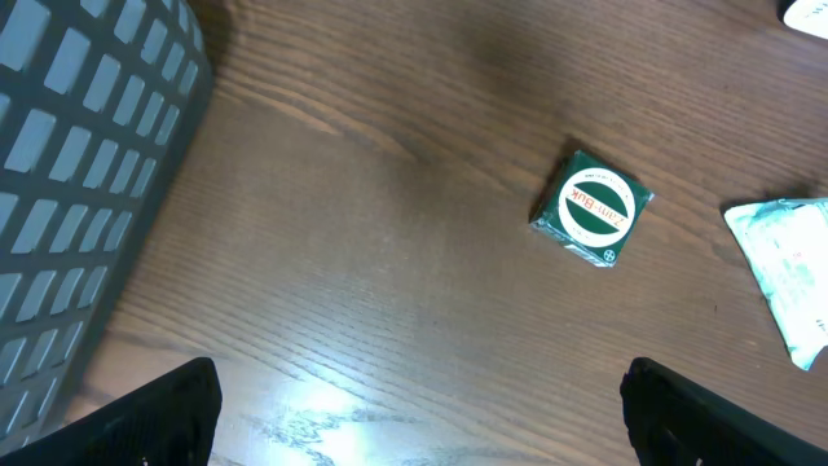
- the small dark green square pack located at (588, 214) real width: 6.3 centimetres
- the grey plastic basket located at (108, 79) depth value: 19.9 centimetres
